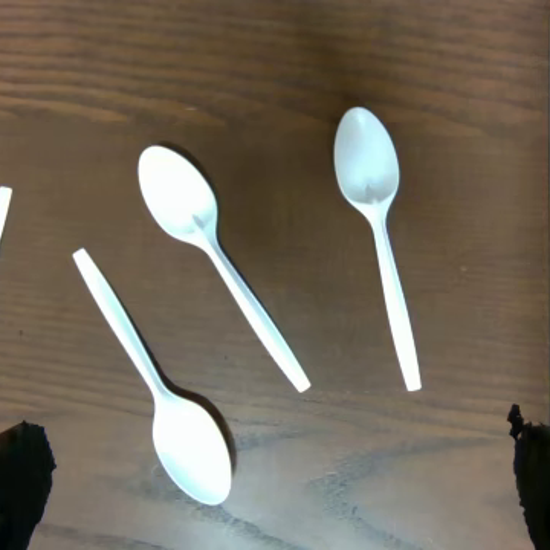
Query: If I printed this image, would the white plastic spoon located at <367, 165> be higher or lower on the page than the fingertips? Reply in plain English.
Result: The white plastic spoon located at <367, 165> is higher in the image.
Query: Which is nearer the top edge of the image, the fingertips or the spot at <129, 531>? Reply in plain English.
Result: The fingertips are nearer the top of the image than the spot at <129, 531>.
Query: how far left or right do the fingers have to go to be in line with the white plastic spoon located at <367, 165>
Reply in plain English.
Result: To line the gripper up with the white plastic spoon located at <367, 165>, it needs to move 5.3 centimetres to the right.
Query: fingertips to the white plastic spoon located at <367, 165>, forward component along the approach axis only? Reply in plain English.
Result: The white plastic spoon located at <367, 165> lies ahead of the gripper tips, along the gripper axis, by 22.3 centimetres.
